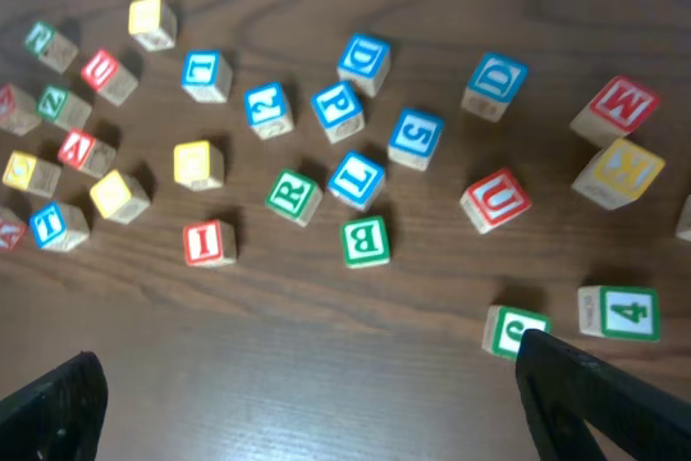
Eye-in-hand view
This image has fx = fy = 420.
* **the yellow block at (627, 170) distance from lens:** 0.254 m
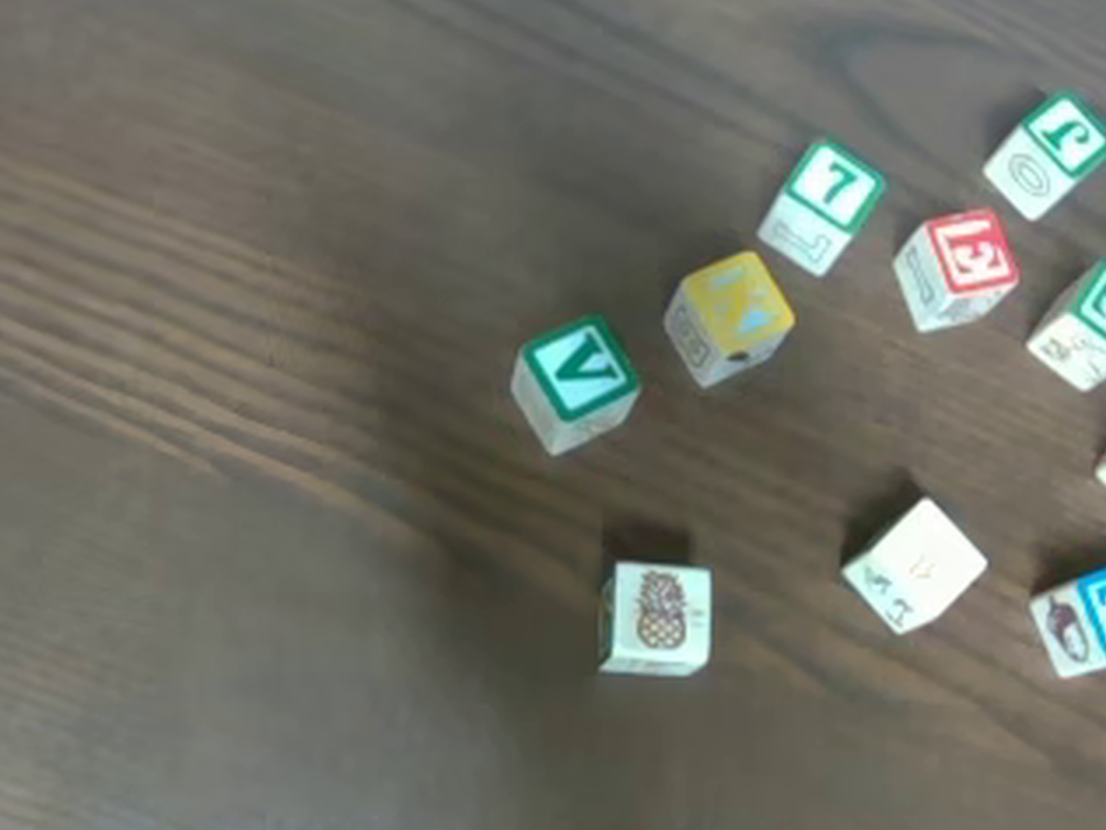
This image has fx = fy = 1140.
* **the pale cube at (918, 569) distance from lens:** 0.371 m
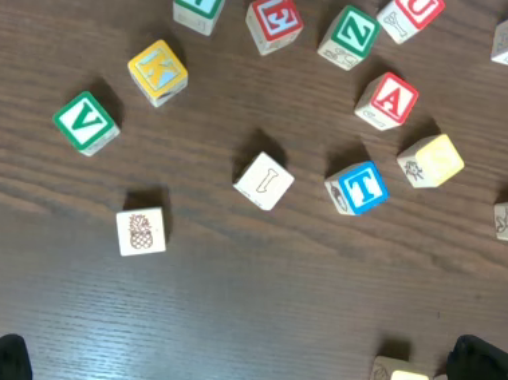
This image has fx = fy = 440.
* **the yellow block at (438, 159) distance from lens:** 0.322 m
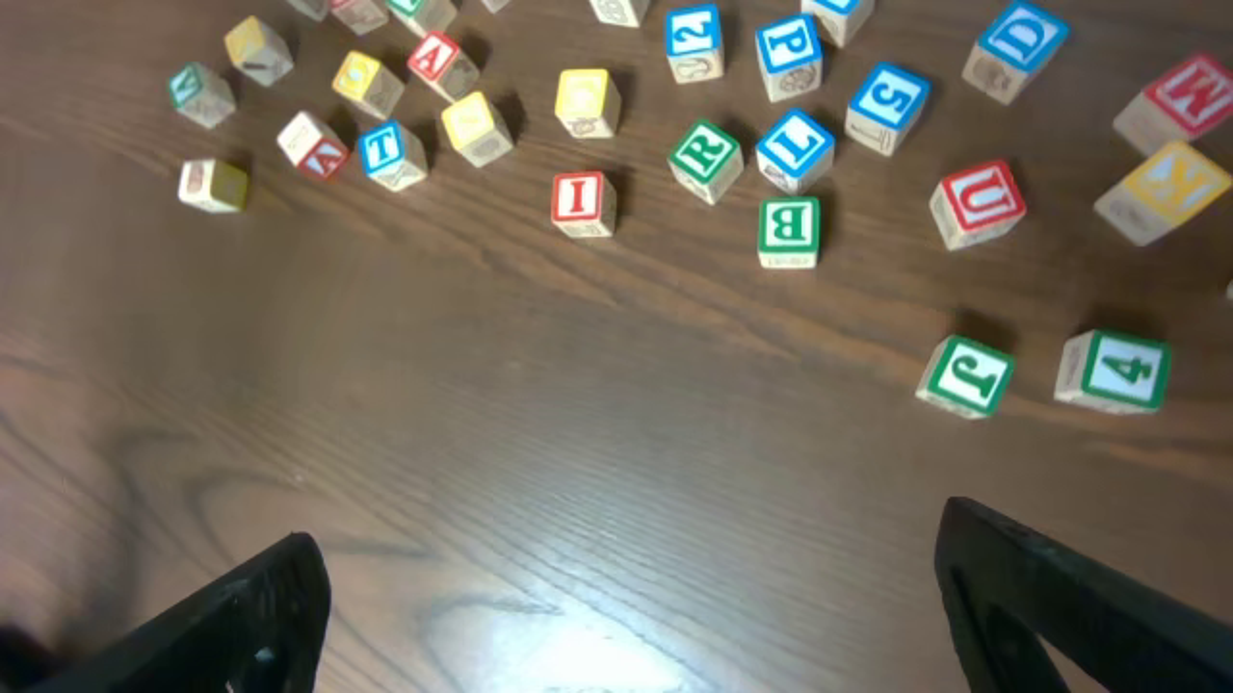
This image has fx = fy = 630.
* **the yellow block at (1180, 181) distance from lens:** 0.276 m
